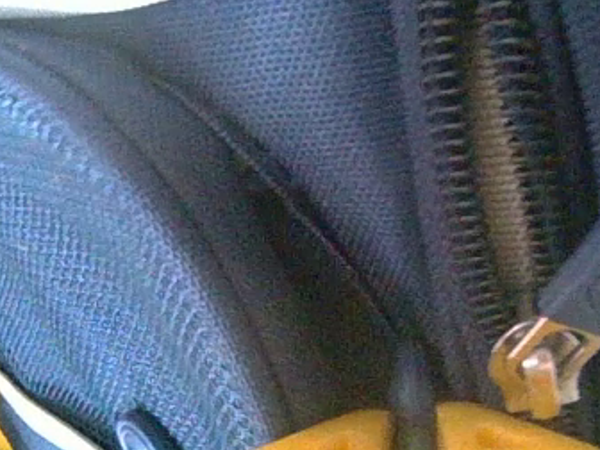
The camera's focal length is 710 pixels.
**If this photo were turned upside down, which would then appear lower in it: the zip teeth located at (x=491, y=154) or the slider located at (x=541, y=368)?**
the zip teeth

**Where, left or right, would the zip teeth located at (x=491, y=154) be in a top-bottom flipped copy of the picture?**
right

